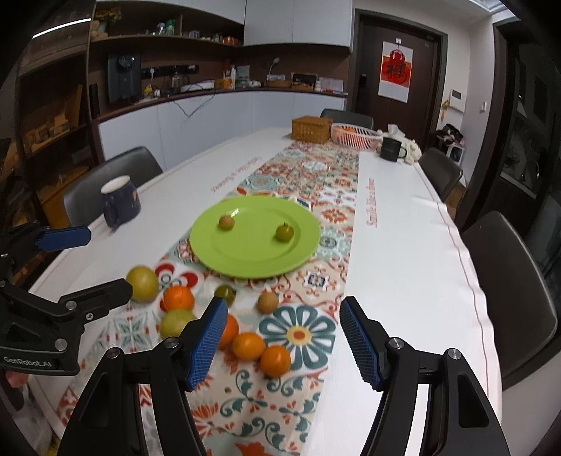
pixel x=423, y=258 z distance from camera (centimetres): 35
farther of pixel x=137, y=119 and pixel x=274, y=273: pixel x=137, y=119
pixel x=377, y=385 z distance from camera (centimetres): 6
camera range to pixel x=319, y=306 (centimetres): 27
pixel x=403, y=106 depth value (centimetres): 171
